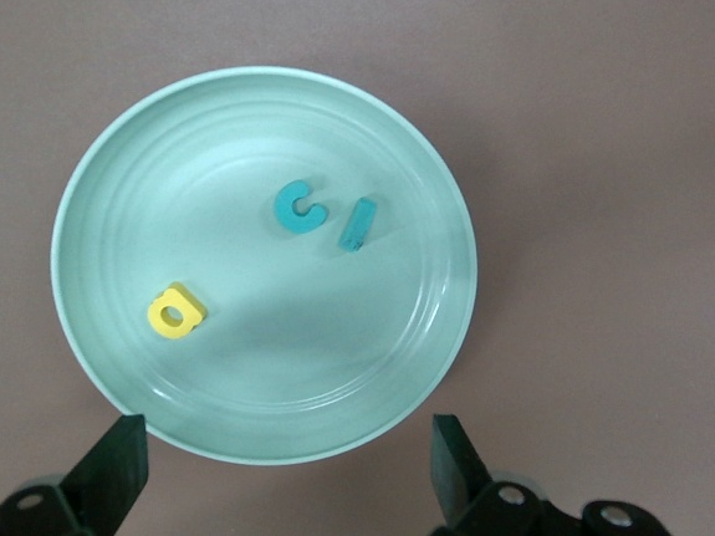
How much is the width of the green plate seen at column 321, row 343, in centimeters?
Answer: about 19.5 centimeters
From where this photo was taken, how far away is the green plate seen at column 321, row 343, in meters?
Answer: about 0.258 meters
